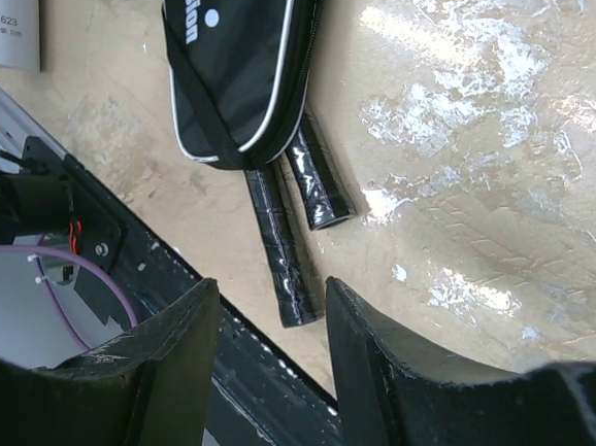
**To hide the long white tube, which half of the photo should you cover, the right or left?**
left

**I want to add a text label beside the long white tube on its side away from the gripper. Should it go to the right or left of the long white tube?**
left

